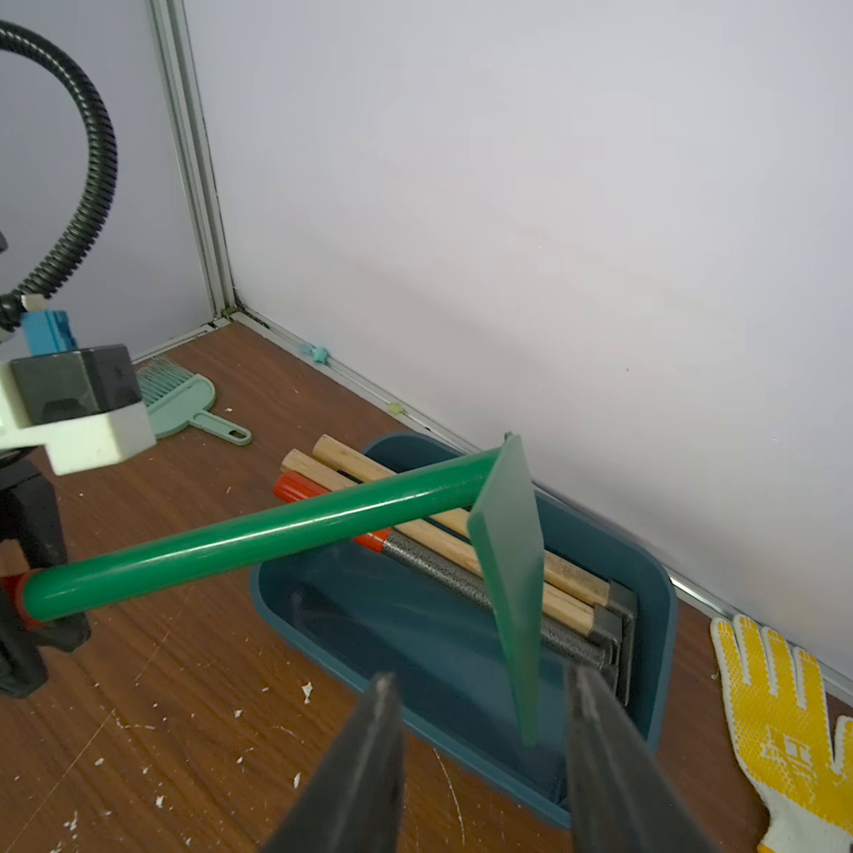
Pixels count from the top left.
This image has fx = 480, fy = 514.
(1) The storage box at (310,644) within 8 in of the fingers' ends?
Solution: No.
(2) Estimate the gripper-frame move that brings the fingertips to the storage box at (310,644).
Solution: 5.3 in to the left; 9.0 in down; 8.3 in forward.
